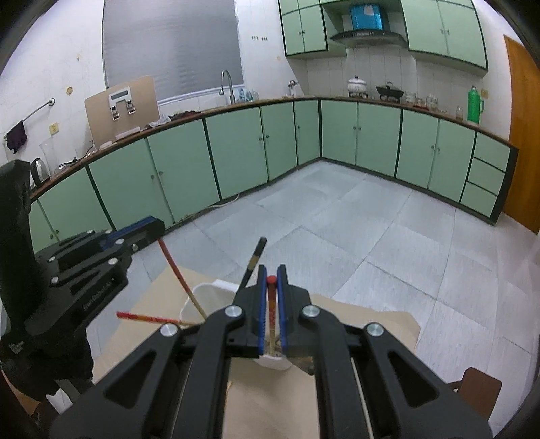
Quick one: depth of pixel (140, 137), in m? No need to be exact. It's about 1.0 meters away.
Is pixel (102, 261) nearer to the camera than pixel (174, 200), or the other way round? pixel (102, 261)
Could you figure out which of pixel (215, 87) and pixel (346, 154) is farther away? Farther: pixel (346, 154)
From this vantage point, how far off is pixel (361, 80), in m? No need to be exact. It's roughly 1.7 meters from the lens.
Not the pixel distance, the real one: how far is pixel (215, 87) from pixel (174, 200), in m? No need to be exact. They're about 1.2 meters apart.
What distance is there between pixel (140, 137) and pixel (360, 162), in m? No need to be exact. It's about 2.0 meters.
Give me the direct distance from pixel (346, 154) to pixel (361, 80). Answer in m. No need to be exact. Somewhere around 0.9 meters.
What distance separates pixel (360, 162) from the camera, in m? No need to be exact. Its depth is about 2.0 meters.
